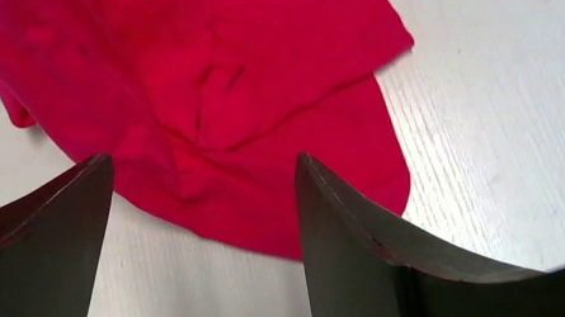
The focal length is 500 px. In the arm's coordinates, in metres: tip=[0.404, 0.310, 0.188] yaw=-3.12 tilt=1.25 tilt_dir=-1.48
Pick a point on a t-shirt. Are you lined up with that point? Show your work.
T-shirt: pixel (199, 75)
Spot straight below the gripper: (270, 231)
Gap right in the picture ≈ -0.045 m
Gap up in the picture ≈ 0.105 m
Picture right, in the arm's axes = (cos(yaw), sin(yaw)) = (cos(-3.12), sin(-3.12)) = (-1.000, -0.022)
Picture up, in the arm's axes = (-sin(yaw), cos(yaw)) = (0.022, -1.000)
Move = gap right * picture right + gap up * picture up = -0.045 * (-1.000, -0.022) + 0.105 * (0.022, -1.000) = (0.047, -0.104) m
Target = tip + move = (0.404, 0.310) + (0.047, -0.104) = (0.451, 0.206) m
Length of the move = sqrt(0.047^2 + (-0.104)^2) = 0.114 m
Lined up (within 0.02 m)? 0.114 >= 0.02, so no
